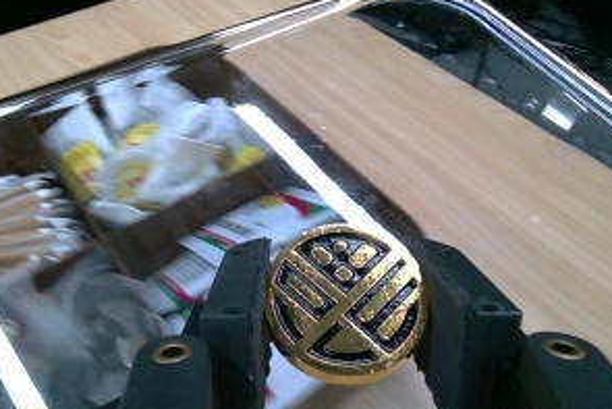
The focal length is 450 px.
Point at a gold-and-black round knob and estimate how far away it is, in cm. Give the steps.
Position in the image: (347, 306)
Endpoints: (346, 225), (346, 383)
Apparent size = 383 - 225 = 158 px
True size: about 3.2 cm
Depth = focal length * true size / apparent size = 450 * 3.2 / 158 = 9.1 cm
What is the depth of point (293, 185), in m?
0.279
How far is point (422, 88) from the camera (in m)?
0.399
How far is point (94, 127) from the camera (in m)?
0.284
